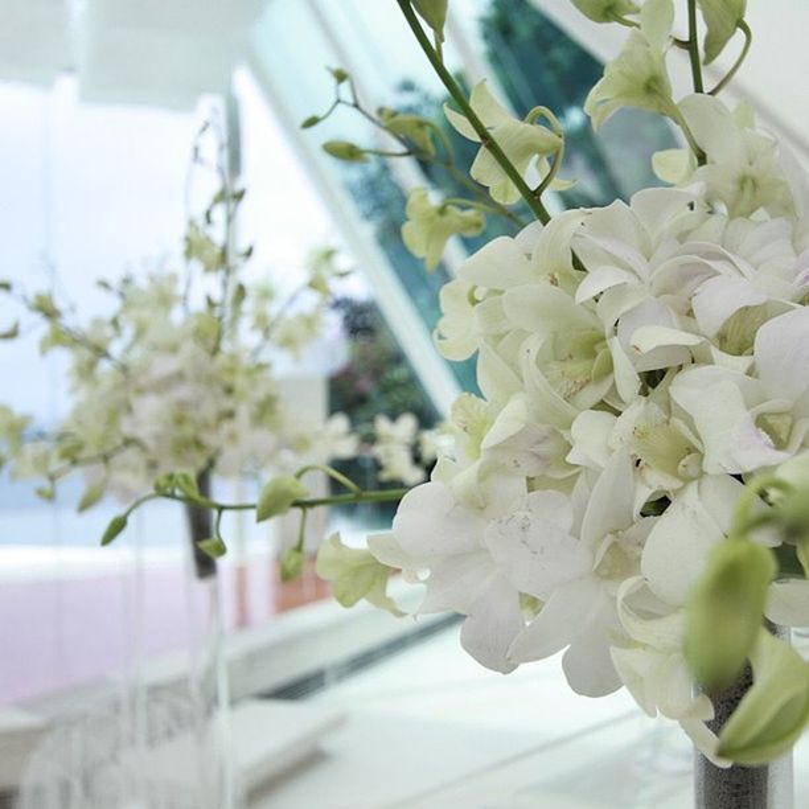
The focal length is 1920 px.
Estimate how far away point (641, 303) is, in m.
0.575
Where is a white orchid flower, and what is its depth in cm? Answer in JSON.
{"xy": [574, 571], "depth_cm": 55.8}
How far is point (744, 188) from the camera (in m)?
0.640
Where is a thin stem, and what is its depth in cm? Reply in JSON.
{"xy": [295, 505], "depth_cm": 67.4}
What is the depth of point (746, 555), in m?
0.410
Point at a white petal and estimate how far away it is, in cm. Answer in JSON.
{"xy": [688, 536], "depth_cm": 53.2}
